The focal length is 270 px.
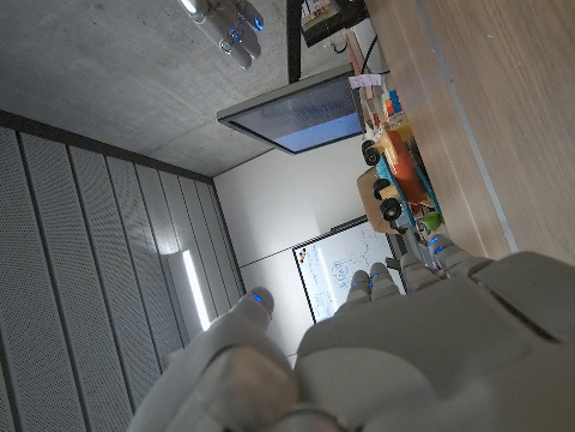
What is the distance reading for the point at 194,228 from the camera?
89.23 inches

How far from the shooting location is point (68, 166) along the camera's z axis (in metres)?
1.601

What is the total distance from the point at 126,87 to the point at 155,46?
290mm

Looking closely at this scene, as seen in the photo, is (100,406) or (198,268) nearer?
(100,406)

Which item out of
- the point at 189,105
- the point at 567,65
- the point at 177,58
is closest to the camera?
the point at 567,65

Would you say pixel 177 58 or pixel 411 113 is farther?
pixel 177 58

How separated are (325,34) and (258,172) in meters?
1.927

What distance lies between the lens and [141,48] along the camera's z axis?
1309mm

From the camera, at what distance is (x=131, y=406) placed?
137.6 cm

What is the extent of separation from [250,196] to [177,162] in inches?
25.44

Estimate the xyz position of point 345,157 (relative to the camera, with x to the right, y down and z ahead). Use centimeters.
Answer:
(51.7, -45.9, 226.8)

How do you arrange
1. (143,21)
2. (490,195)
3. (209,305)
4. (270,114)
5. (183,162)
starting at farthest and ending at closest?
(183,162) → (209,305) → (143,21) → (270,114) → (490,195)

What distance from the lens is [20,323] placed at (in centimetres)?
118.1

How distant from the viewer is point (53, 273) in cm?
134.1

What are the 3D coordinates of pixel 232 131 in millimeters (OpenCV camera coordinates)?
(-388, -581, 2119)

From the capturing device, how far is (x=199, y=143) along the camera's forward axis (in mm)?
2150

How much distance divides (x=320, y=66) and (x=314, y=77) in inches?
51.42

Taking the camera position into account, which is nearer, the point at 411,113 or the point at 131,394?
the point at 411,113

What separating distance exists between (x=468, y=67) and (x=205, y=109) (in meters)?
1.755

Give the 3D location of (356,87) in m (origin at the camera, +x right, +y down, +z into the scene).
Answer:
(0.181, -0.303, 0.677)

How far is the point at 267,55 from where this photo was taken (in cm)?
153.2

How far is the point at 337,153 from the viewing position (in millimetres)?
2304

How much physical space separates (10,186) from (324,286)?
5.760ft
